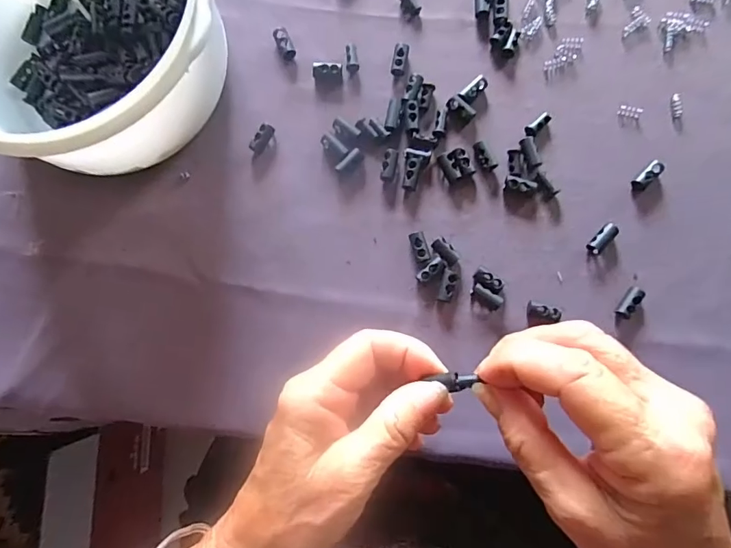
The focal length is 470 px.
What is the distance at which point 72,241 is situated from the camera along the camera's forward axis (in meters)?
0.290

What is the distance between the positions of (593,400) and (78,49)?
336 mm

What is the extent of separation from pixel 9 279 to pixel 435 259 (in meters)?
0.263

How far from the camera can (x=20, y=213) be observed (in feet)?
0.964

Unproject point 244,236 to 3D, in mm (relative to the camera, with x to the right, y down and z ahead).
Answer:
(-75, -23, 291)

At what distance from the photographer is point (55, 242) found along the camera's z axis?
29.0cm

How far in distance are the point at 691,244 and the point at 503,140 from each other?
12.5 cm

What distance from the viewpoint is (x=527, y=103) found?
0.292 m

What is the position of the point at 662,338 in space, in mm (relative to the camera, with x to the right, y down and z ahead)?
(172, 38, 273)

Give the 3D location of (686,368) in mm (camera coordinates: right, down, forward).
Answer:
(184, 55, 270)

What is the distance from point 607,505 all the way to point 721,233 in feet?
0.644

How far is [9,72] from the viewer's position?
0.293m

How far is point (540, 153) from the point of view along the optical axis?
288 millimetres

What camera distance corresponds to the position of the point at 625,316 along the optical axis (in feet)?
0.884

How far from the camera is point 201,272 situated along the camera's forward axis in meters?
0.289

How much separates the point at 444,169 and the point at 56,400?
270mm

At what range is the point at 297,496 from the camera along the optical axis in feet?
0.627

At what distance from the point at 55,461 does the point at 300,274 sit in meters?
0.402
